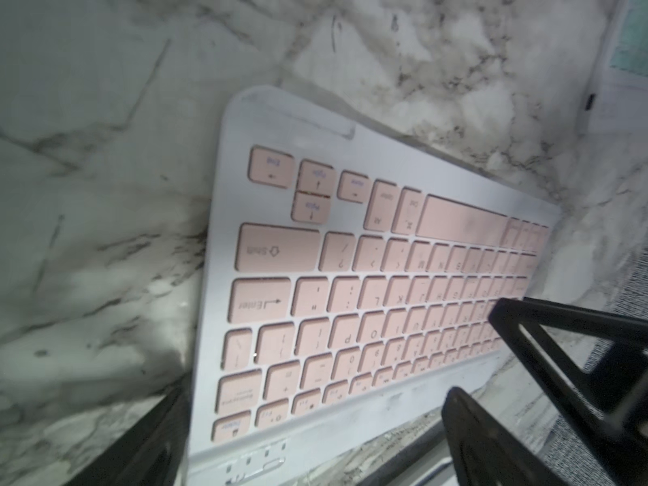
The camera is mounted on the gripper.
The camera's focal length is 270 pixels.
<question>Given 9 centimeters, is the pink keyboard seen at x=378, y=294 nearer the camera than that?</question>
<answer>No</answer>
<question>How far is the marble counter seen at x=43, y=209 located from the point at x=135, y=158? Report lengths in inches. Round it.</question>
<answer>Roughly 1 inch</answer>
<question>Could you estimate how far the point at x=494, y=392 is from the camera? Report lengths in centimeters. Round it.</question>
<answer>Roughly 28 centimeters</answer>
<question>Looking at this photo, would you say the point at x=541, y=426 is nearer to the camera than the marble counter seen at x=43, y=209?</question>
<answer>No</answer>
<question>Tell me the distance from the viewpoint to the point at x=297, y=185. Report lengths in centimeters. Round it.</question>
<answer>Roughly 9 centimeters</answer>
